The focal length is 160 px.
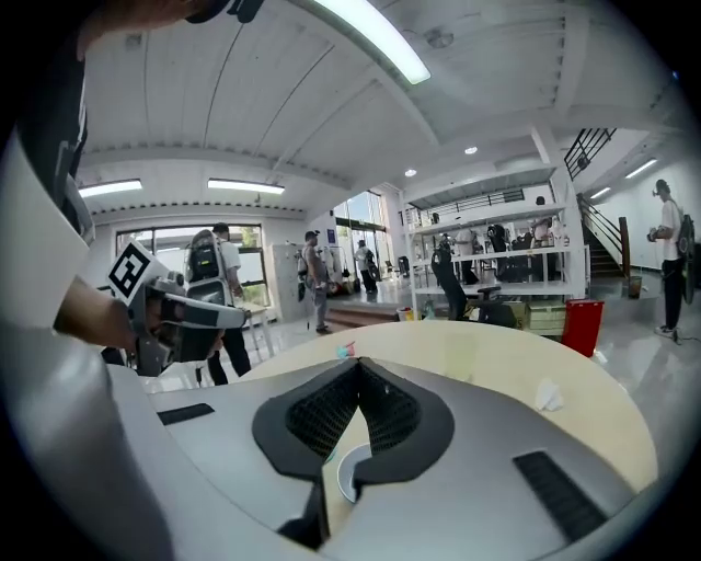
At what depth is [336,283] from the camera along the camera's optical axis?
502.8 cm

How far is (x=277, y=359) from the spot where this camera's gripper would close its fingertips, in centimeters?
57.3

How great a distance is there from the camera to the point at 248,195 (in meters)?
2.947

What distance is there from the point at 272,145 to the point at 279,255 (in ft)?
7.552

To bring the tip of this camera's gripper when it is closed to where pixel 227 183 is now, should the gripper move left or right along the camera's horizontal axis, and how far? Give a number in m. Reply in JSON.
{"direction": "left", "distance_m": 1.861}

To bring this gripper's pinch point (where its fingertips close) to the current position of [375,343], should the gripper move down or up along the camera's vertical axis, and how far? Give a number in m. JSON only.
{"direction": "down", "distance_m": 0.192}

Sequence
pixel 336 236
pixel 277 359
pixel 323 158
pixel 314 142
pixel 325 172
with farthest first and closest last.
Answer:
1. pixel 336 236
2. pixel 325 172
3. pixel 323 158
4. pixel 314 142
5. pixel 277 359

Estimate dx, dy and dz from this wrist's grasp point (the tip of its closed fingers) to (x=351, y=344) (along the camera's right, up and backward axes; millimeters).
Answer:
(-17, -188, -480)

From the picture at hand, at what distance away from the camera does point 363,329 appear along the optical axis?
0.780 m

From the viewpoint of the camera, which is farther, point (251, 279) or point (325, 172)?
point (251, 279)

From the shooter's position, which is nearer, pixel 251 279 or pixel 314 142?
pixel 314 142

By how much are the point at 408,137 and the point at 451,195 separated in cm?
112.8

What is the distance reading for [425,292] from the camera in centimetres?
203.8

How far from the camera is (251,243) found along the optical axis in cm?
378.4

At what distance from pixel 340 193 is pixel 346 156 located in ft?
3.752

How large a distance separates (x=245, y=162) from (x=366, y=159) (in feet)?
6.259

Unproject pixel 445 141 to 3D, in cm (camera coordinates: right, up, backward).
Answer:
(131.6, 206.7, -189.0)

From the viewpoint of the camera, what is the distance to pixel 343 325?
3.103 meters

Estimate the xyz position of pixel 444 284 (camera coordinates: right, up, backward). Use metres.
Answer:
(0.777, -0.046, -1.389)

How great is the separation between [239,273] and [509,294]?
5.034m

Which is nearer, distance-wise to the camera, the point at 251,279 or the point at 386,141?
the point at 386,141

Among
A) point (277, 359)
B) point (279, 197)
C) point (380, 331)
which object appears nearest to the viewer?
point (277, 359)

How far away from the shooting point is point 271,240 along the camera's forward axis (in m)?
3.953

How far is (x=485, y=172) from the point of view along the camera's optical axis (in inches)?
201.24

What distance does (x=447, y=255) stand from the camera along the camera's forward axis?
1.525m

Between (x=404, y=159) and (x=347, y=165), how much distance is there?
1.000 m

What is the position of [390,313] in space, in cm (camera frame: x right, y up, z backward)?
(59.5, -62.8, -292.8)
